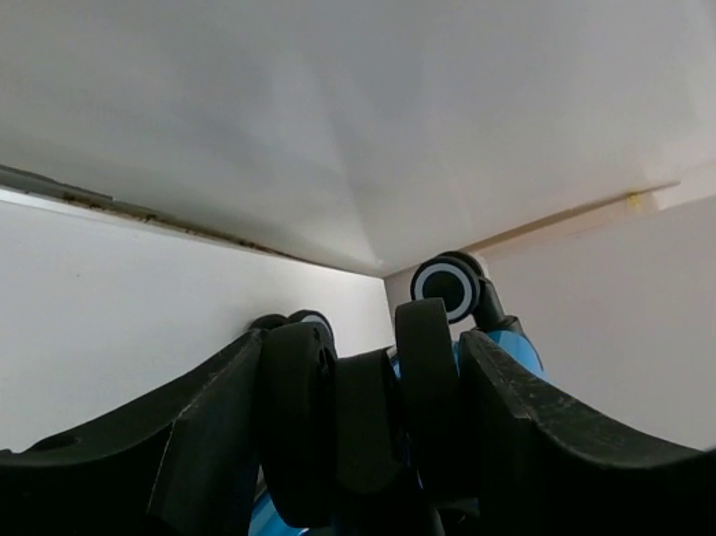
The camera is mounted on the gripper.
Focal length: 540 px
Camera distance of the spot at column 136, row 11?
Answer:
Looks like 7.5 inches.
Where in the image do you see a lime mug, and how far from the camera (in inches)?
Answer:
I can't see the lime mug here.
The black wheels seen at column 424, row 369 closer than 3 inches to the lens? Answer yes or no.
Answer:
No
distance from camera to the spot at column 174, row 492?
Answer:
I'd say 3.1 inches.
